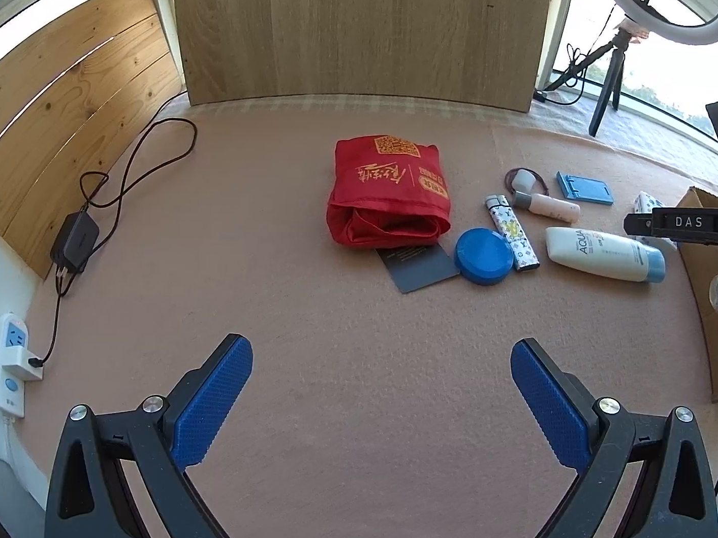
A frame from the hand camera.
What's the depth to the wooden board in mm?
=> 315 millimetres
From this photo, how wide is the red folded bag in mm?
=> 98 millimetres
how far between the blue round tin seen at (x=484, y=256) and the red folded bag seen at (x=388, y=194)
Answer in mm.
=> 90 millimetres
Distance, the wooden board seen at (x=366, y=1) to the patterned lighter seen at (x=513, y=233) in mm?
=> 341 millimetres
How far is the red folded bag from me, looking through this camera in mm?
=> 239 millimetres
